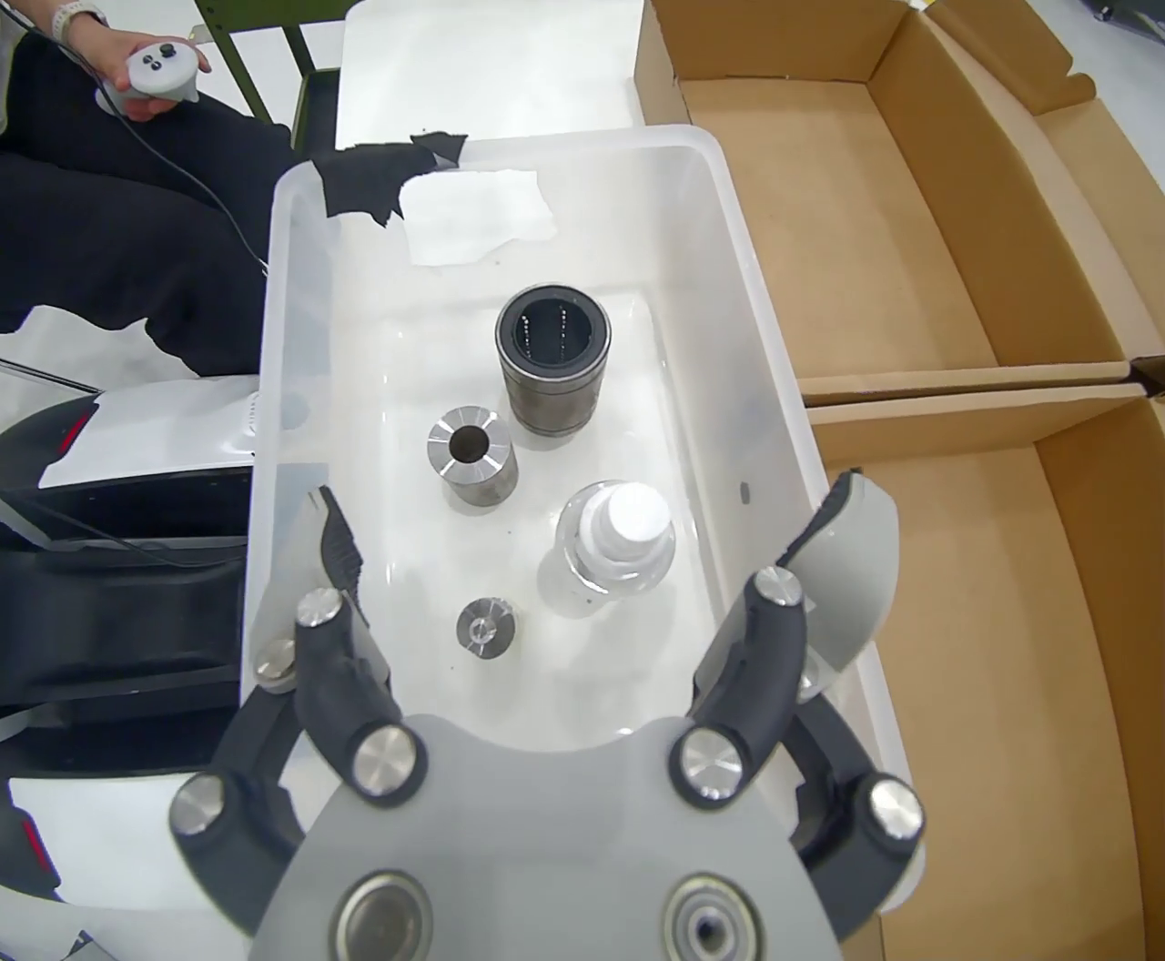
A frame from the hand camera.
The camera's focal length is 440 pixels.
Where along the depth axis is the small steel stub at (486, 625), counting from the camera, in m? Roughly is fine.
Around 0.18 metres.

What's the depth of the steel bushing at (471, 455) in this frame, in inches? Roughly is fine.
I'd estimate 8 inches.

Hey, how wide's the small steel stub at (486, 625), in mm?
I'd say 25 millimetres.

